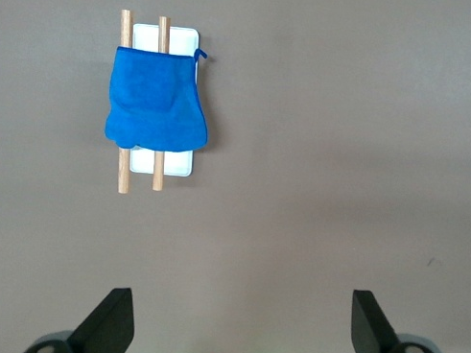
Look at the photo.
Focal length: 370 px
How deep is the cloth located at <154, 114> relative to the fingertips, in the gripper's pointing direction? Around 354 millimetres forward.
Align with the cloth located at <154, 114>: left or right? Looks like left.
